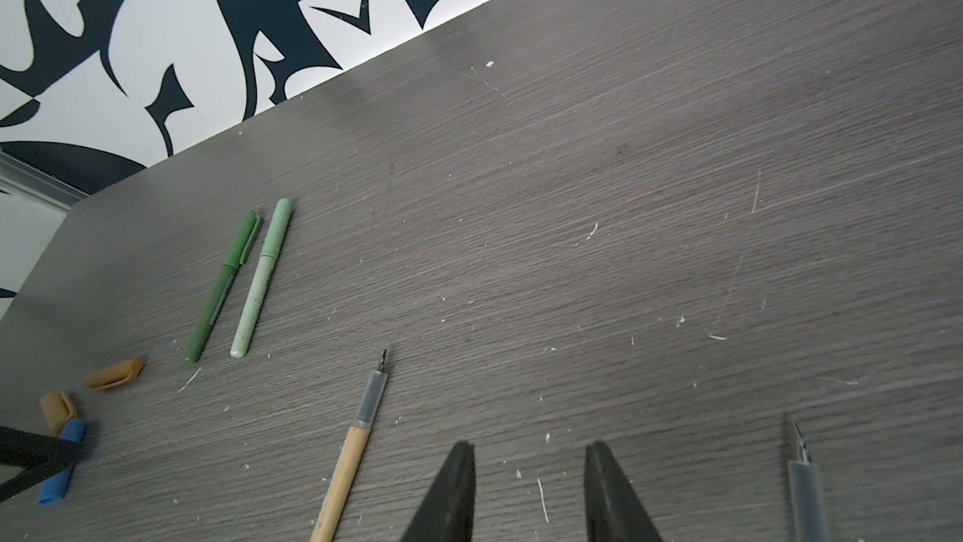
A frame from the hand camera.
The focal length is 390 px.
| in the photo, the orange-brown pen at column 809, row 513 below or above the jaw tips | below |
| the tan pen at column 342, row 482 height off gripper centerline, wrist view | 5.0 inches down |
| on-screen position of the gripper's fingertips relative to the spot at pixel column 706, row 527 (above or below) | above |
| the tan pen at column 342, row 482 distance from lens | 8.6 inches |
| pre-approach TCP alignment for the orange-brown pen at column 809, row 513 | 4.1 inches to the right; 2.5 inches down |
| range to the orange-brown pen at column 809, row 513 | 5.7 inches |
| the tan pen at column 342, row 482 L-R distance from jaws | 4.1 inches to the left |
